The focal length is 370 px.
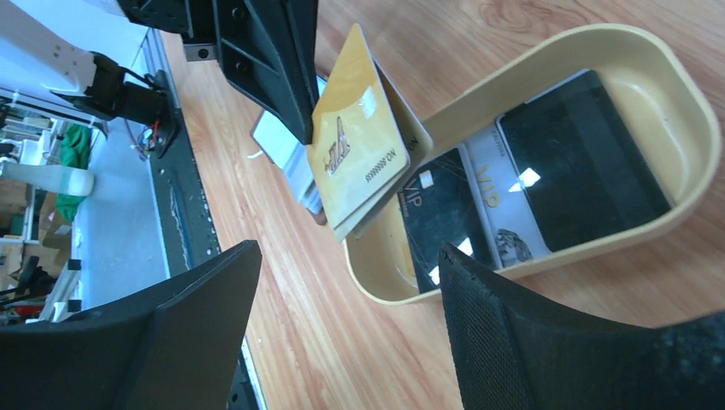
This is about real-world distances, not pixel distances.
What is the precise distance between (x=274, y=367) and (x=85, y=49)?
0.849 m

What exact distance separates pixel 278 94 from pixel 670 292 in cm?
21.1

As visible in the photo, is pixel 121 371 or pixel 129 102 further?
pixel 129 102

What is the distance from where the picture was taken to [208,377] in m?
0.102

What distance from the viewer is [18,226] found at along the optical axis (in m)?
3.630

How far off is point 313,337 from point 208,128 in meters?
0.355

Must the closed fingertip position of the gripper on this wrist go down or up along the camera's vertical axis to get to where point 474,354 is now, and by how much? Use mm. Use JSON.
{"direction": "down", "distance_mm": 21}

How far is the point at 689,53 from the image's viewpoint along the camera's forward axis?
0.176 m

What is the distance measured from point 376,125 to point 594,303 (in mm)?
148

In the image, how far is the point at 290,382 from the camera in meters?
0.319

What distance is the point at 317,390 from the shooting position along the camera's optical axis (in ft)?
0.971

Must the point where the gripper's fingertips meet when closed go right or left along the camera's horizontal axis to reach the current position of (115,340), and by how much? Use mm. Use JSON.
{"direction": "left", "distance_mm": 37}

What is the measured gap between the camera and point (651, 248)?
173 mm

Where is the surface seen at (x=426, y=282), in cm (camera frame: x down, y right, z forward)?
(5.1, 4.3, 23.6)

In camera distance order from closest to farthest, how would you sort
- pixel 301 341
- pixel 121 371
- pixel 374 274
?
pixel 121 371 < pixel 374 274 < pixel 301 341

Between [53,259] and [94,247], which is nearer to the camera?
[94,247]

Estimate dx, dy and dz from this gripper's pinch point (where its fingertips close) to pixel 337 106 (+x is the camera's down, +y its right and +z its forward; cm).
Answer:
(-5.9, -0.3, 0.2)

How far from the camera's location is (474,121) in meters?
0.228

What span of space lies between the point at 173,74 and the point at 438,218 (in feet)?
2.057

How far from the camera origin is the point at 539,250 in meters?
0.196

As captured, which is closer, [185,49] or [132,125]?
[185,49]

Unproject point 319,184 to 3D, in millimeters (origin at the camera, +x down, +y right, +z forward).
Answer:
(-10, -20, 187)

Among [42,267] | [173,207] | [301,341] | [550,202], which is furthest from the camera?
[42,267]

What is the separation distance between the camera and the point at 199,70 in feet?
1.910

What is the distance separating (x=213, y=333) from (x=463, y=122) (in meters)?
0.183

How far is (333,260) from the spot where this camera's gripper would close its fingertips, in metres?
0.165

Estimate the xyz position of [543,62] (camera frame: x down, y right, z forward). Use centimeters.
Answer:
(-7.3, 9.6, 19.0)
